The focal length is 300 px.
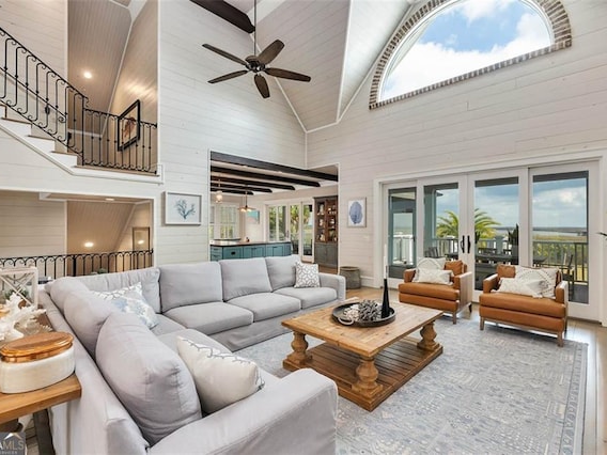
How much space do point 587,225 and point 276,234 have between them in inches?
348

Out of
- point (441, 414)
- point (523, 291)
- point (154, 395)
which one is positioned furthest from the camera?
point (523, 291)

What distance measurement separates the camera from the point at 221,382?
123cm

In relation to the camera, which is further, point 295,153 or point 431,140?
point 295,153

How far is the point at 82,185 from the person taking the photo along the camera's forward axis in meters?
4.22

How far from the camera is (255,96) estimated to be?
640 centimetres

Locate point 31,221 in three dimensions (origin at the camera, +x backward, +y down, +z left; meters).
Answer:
(-4.93, -0.10, 4.56)

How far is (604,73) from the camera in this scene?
12.7ft

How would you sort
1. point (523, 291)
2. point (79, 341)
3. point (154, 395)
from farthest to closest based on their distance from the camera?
point (523, 291) → point (79, 341) → point (154, 395)

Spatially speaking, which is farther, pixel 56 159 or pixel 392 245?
pixel 392 245

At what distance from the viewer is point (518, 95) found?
4.48 meters

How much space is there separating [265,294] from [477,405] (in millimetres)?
2400

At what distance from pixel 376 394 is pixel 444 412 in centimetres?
46

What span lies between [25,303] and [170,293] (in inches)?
44.8

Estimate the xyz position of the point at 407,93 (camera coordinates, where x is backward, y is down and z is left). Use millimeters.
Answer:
(-5573, -2486, -1923)

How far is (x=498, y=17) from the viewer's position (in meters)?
4.75

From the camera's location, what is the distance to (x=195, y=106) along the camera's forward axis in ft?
17.9

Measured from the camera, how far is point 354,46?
18.2 feet

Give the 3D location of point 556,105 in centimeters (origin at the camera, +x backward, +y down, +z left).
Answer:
(-420, -170, -350)

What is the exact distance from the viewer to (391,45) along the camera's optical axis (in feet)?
19.1

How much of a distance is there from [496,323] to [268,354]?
2826 mm

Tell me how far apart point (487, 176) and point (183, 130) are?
5.22 m
